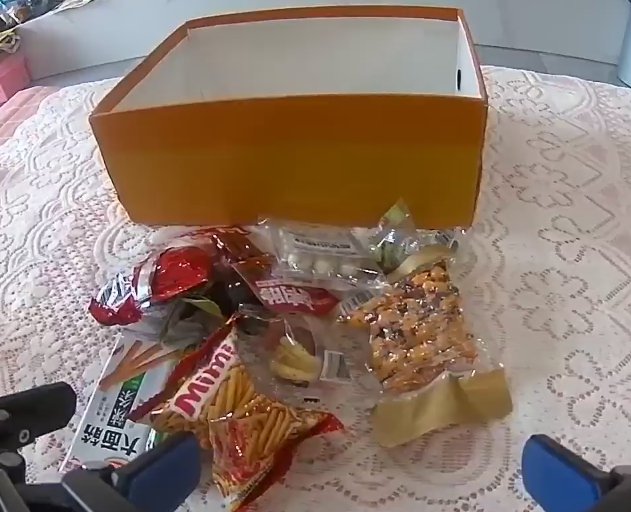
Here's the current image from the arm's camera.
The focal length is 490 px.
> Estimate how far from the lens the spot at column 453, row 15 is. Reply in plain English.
The spot at column 453, row 15 is at a depth of 44.7 centimeters.
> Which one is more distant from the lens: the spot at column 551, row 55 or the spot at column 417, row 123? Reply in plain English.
Of the spot at column 551, row 55 and the spot at column 417, row 123, the more distant from the viewpoint is the spot at column 551, row 55.
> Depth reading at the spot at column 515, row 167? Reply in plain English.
Measured from the camera, the spot at column 515, row 167 is 43.8 centimeters away.
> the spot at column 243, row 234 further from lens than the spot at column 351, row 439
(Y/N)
Y
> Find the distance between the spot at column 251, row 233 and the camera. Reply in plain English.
Relative to the camera, the spot at column 251, row 233 sits at a depth of 40.6 centimeters.
